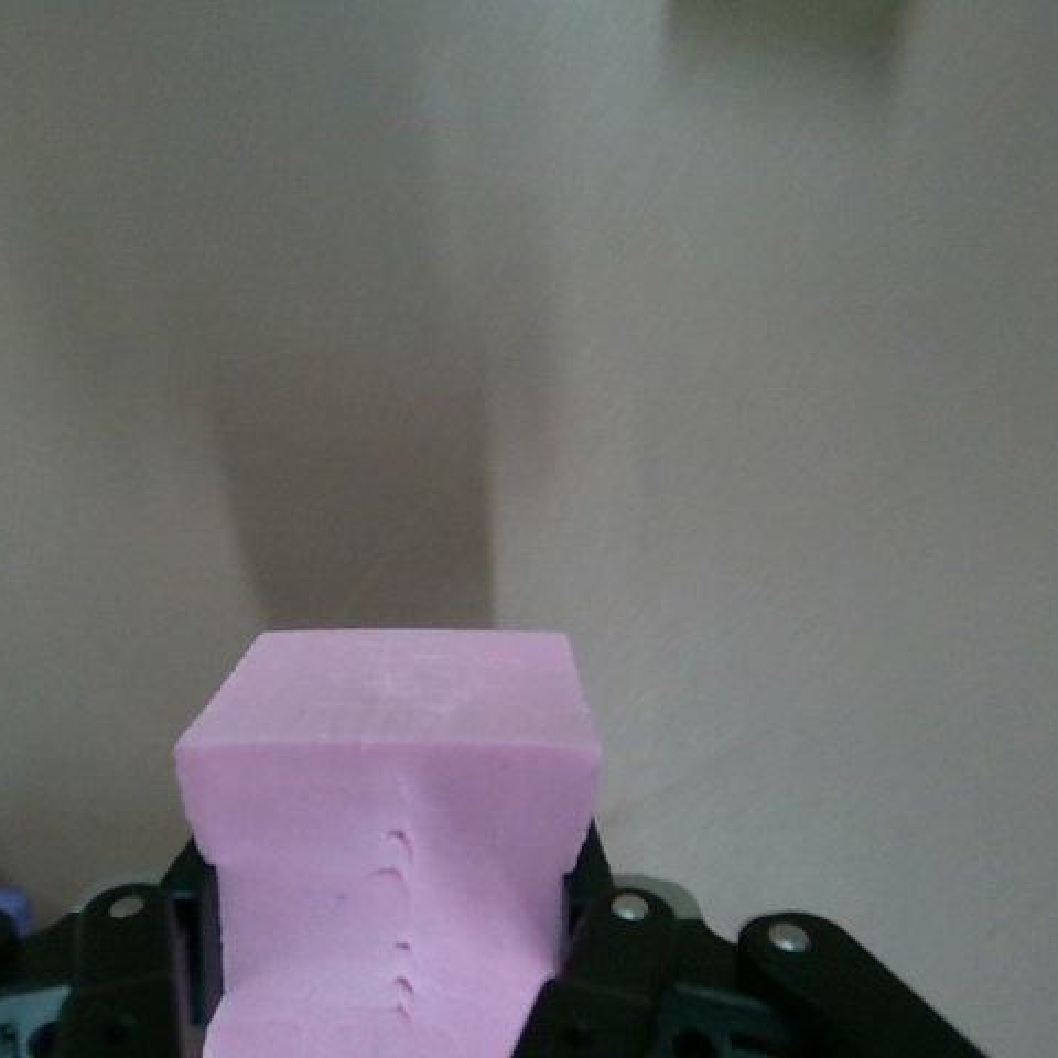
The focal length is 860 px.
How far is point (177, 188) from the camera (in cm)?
22.9
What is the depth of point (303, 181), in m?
0.228
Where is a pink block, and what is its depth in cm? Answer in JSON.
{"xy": [389, 787], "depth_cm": 11.9}
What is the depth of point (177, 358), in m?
0.238
